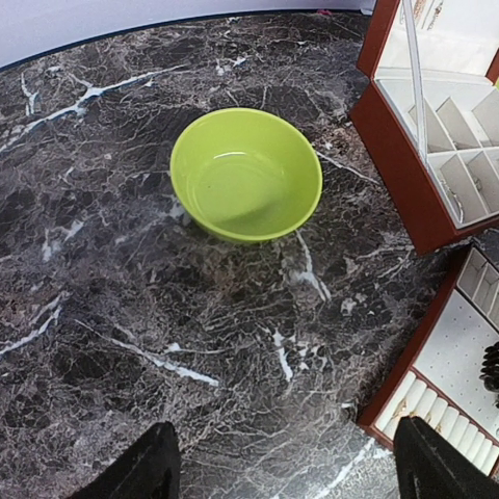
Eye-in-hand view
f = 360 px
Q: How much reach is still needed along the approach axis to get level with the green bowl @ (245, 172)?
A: 23.4 cm.
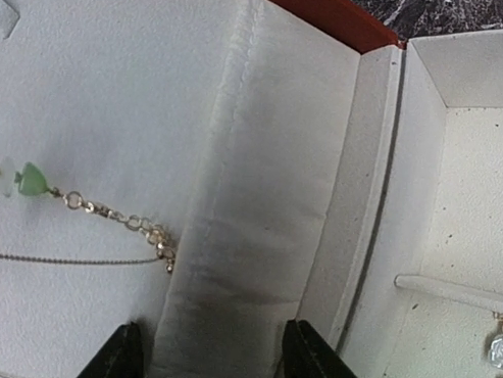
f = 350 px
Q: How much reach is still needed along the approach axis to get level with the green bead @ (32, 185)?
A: 0.5 cm.
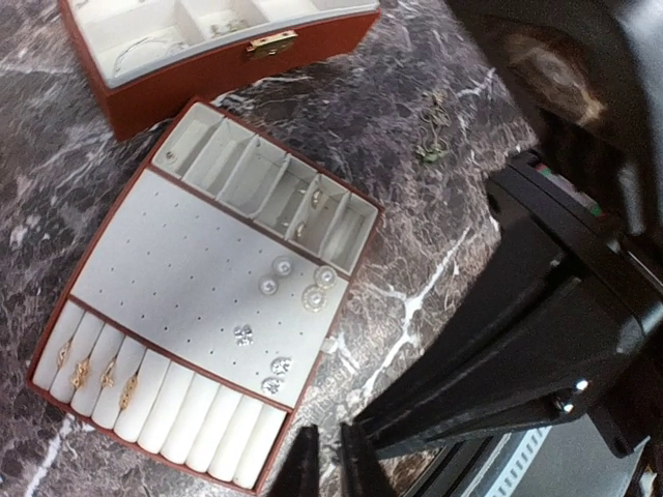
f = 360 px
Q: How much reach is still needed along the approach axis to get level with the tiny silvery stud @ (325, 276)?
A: 13.1 cm.
